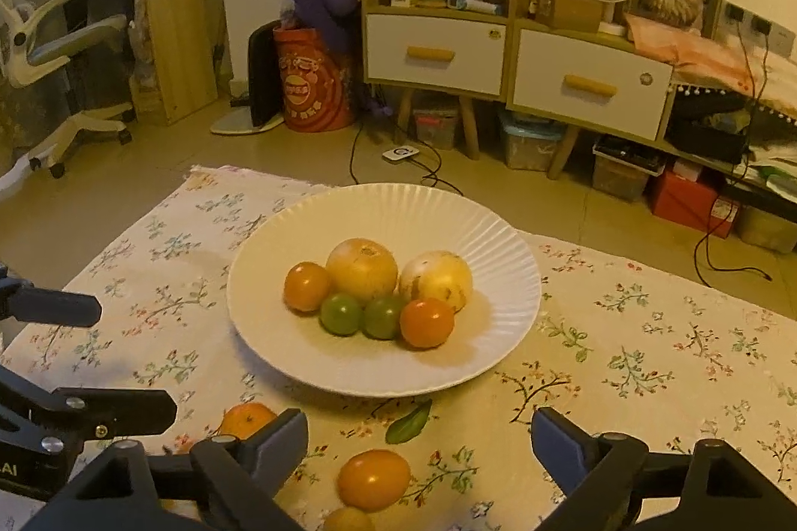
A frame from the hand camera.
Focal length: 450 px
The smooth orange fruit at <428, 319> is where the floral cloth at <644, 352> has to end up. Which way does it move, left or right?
left
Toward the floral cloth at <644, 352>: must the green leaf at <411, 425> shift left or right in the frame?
right
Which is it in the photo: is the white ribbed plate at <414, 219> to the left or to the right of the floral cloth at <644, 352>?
left
